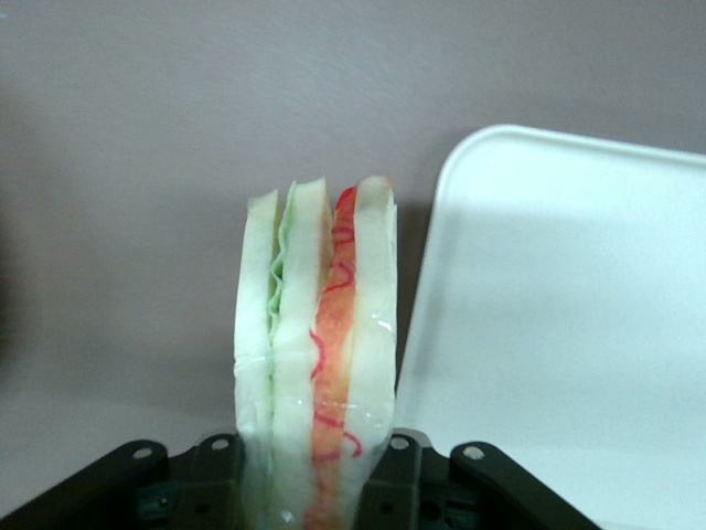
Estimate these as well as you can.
Say the depth of the surface at column 271, row 274. I need it in centimetres. Answer in JSON.
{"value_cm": 13.8}
Say the depth of the surface at column 605, row 453. I need it in centimetres. Answer in JSON.
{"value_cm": 28.6}
Say the depth of the surface at column 131, row 72. I need it in centimetres. Answer in JSON.
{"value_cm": 23.1}
Say the depth of the surface at column 610, row 191. I need it in centimetres. Answer in JSON.
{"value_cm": 24.0}
Say the depth of the surface at column 446, row 371. I need it in centimetres. Answer in JSON.
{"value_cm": 27.2}
Say the depth of the surface at column 585, row 67. I need it in centimetres. Answer in JSON.
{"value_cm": 22.5}
what's the real distance the surface at column 472, row 404 to the surface at column 131, row 72
I need it in centimetres. Answer in JSON.
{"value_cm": 28.2}
Tell me the distance from the viewpoint to the surface at column 472, row 404. I need it in centimetres. Answer in JSON.
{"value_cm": 27.8}
